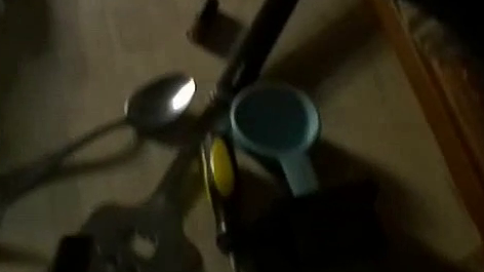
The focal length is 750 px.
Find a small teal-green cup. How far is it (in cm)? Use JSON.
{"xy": [273, 119], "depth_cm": 59.6}
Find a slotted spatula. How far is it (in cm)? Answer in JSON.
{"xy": [164, 218], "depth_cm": 57.9}
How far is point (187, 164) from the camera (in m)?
0.61
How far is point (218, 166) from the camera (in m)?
0.58
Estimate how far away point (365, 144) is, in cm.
62.7
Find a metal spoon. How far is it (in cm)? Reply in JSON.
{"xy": [162, 103], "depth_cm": 63.5}
